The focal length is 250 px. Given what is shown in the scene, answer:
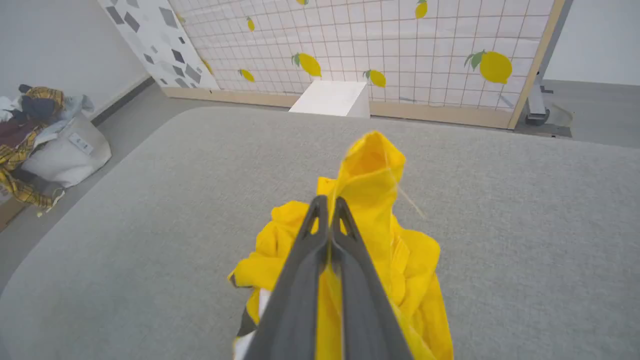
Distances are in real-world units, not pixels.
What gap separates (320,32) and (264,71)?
1.089 feet

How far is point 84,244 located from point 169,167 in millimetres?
165

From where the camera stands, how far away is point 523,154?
0.940 ft

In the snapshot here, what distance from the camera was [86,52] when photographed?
141.9 centimetres

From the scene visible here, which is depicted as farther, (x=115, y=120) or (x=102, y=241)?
(x=115, y=120)

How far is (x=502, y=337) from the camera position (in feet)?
0.585

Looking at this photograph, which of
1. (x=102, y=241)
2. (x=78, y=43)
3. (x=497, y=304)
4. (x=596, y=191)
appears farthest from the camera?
(x=78, y=43)

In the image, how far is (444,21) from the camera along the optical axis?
63.8 centimetres

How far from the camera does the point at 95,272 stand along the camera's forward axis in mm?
314

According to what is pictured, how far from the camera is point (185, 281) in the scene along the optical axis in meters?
0.270

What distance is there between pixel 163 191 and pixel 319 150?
25.3 cm

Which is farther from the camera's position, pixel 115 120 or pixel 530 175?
pixel 115 120

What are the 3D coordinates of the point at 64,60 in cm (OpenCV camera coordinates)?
(-148.8, -68.5, 134.2)

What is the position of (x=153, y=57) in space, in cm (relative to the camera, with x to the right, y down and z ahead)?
(-88.1, -63.7, 126.5)

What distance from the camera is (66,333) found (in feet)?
0.903

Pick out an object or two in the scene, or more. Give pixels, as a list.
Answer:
- garment [372,165]

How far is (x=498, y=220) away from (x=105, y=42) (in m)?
2.178

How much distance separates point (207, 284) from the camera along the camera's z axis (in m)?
0.262
